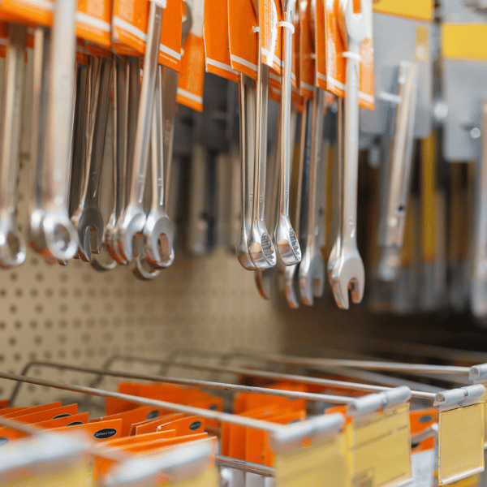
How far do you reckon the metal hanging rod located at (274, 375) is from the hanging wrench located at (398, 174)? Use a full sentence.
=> The real-world distance between the metal hanging rod located at (274, 375) and the hanging wrench located at (398, 174) is approximately 6.8 inches.
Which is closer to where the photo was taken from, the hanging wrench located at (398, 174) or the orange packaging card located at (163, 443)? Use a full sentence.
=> Out of the hanging wrench located at (398, 174) and the orange packaging card located at (163, 443), closest to the camera is the orange packaging card.
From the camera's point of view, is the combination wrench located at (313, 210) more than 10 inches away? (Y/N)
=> Y
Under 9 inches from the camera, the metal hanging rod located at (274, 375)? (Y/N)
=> N
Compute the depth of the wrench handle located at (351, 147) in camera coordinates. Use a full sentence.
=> Seen from the camera, the wrench handle located at (351, 147) lies at a depth of 20.4 inches.
